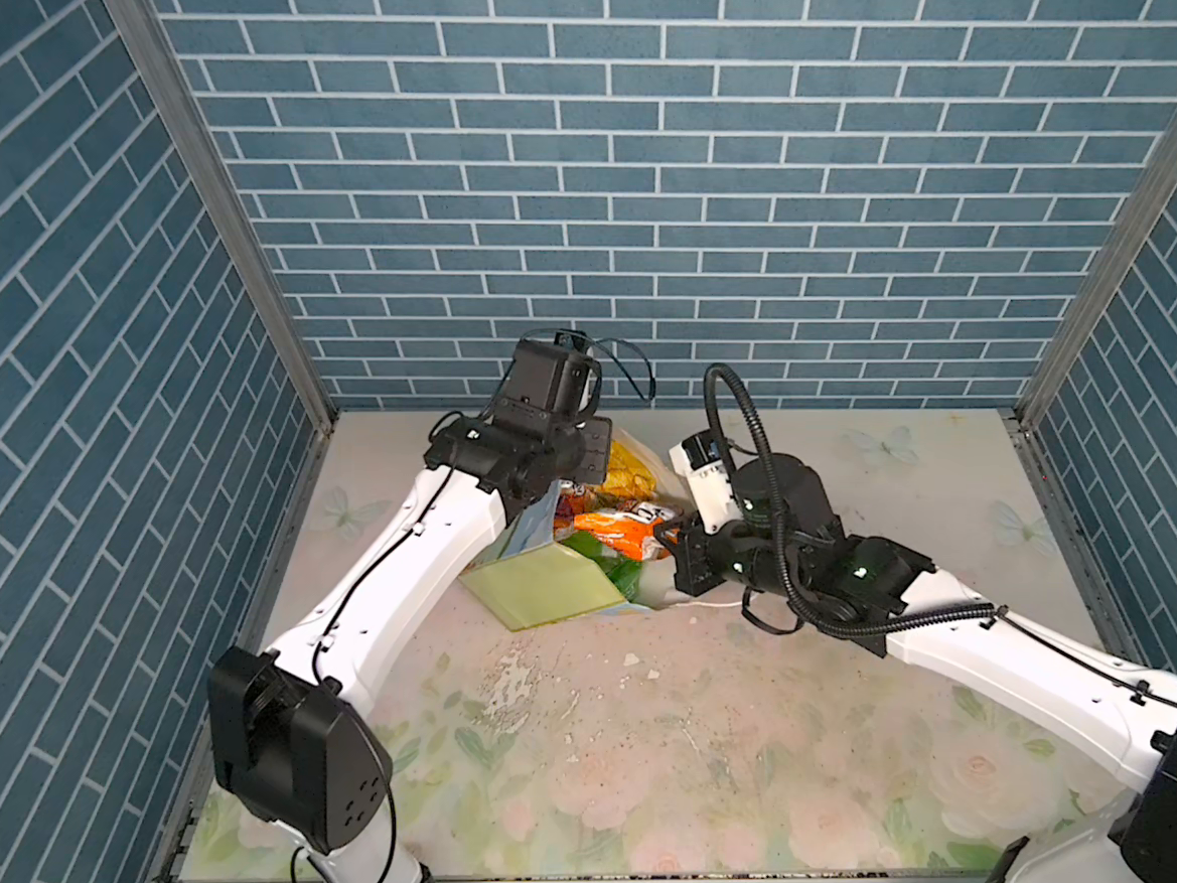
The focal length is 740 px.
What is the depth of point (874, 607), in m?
0.547
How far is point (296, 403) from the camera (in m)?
1.226
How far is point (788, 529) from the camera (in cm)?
58.9
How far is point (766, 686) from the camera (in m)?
0.938
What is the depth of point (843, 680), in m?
0.943
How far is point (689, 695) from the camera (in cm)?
92.6
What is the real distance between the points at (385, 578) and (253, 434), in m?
0.709
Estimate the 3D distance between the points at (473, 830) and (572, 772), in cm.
12.3
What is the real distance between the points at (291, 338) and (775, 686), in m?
0.880
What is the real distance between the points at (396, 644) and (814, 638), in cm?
62.6
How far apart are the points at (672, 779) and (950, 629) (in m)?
0.460
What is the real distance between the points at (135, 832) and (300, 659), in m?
0.585
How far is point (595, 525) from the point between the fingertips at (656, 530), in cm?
6.6
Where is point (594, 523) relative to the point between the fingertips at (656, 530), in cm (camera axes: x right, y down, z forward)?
-6.4, -0.8, -1.7
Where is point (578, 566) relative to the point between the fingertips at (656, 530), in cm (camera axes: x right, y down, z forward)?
-8.2, 3.7, -0.7
